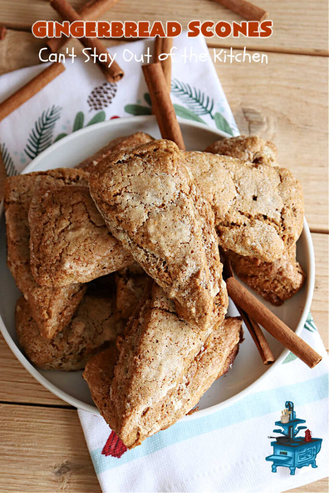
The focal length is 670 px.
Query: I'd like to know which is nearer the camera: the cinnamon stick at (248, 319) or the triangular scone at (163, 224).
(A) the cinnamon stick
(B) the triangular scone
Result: (B) the triangular scone
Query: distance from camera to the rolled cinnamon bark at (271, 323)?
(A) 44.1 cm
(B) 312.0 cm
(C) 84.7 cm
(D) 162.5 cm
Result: (A) 44.1 cm
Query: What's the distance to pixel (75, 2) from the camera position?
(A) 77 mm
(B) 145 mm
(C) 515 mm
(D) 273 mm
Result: (C) 515 mm
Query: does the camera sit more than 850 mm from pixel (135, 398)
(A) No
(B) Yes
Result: (A) No
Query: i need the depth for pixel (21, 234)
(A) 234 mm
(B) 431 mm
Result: (B) 431 mm
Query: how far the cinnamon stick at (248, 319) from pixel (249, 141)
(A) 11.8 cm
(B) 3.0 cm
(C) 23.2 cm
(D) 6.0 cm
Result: (A) 11.8 cm
